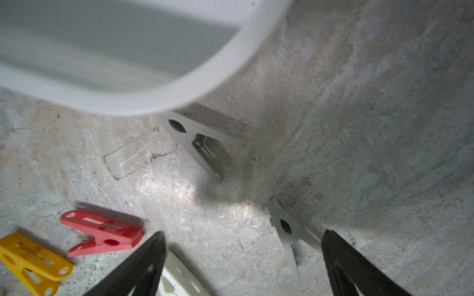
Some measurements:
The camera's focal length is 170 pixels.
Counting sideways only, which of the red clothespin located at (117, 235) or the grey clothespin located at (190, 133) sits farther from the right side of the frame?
The red clothespin.
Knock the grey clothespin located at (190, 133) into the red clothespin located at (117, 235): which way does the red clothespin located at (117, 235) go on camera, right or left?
Left.
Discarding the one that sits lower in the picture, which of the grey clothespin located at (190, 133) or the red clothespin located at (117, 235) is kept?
The grey clothespin.
